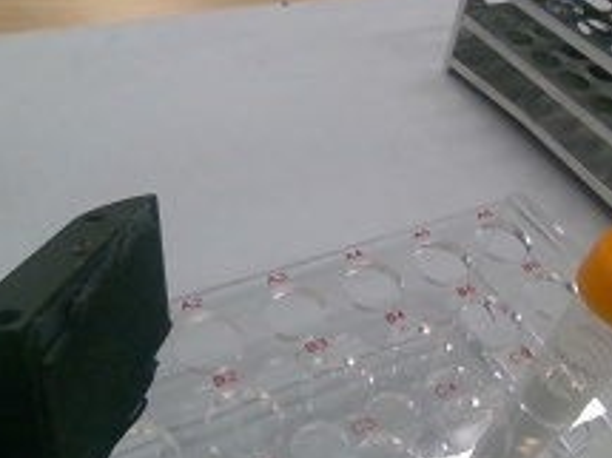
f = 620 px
Input: Please tell me the depth of the spot at <300, 416> as seen from the camera. Measure in cm. A rough figure will do.
Output: around 14 cm
Input: If you measured straight from the spot at <328, 220> to the spot at <434, 271> with a ruler, what would you get, in cm? A rough figure will do.
Output: around 12 cm
Input: how far away is the spot at <214, 217> from the camera in this shot
Measure in cm. A rough figure will do.
Output: around 29 cm
Input: What distance is there between the spot at <214, 217> and the spot at <448, 106>, in cm? A rough figure will do.
Output: around 17 cm
Input: Seen from the camera, which is farther off, the spot at <328, 220> or the spot at <434, 271>?
Output: the spot at <328, 220>
